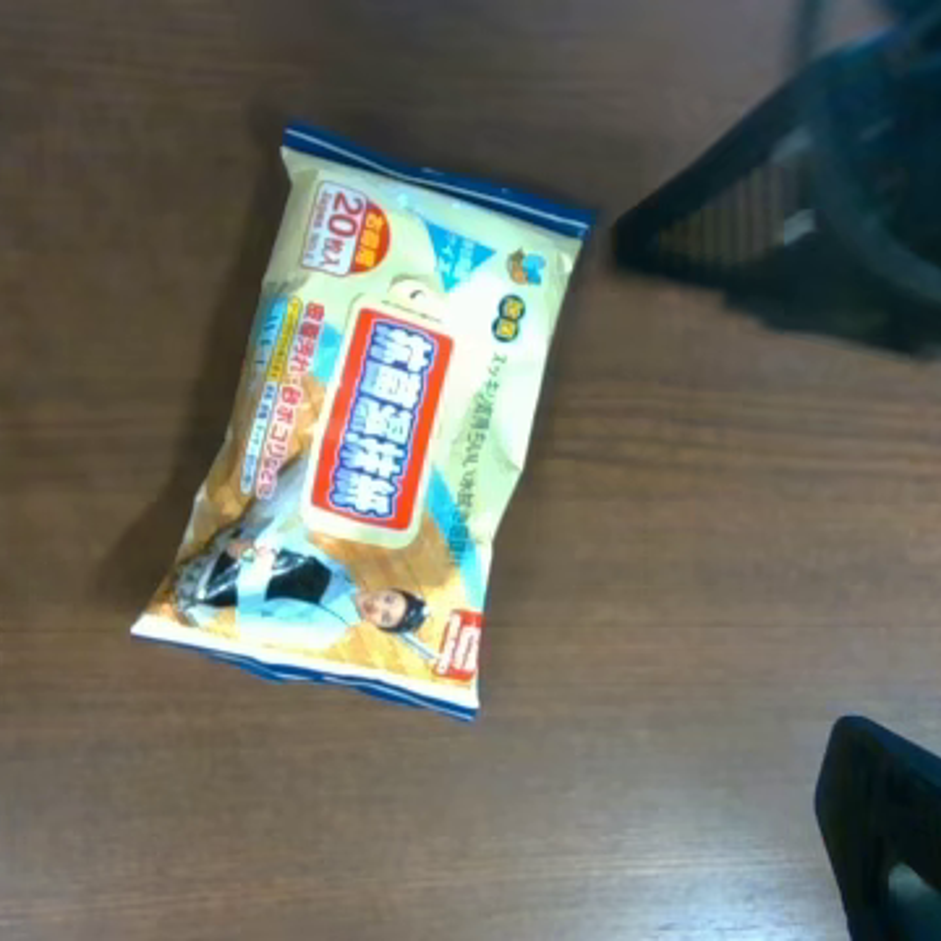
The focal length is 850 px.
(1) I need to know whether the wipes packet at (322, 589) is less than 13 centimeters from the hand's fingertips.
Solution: no
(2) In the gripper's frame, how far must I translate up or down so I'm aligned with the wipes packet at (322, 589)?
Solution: down by 10.8 centimeters
